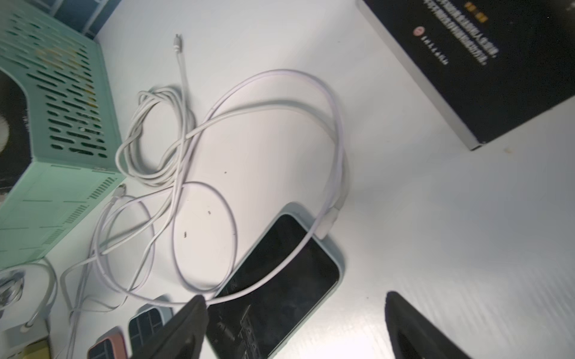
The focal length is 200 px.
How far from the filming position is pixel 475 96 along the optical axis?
134 millimetres

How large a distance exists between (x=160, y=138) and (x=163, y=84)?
75mm

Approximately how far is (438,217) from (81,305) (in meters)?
0.502

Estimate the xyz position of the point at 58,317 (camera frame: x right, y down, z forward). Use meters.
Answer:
(-0.400, 0.210, 0.346)

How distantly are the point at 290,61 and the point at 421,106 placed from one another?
0.130 meters

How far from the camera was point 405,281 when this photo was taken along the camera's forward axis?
15.0 centimetres

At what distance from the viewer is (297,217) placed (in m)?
0.182

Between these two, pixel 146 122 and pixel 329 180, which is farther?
pixel 146 122

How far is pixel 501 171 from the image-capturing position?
13.4cm

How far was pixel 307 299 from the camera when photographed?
0.554 ft

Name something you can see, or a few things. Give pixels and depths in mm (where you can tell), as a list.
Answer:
- white charging cable (337, 130)
- pale green case (60, 185): 269 mm

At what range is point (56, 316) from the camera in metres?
0.349

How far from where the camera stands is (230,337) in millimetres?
196

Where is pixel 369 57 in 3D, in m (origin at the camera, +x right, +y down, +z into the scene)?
(0.069, -0.105, 0.177)

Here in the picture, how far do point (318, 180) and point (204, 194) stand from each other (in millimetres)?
141

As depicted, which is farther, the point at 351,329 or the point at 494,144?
the point at 351,329

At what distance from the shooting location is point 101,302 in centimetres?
30.0

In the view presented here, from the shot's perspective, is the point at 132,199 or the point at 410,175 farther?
the point at 132,199
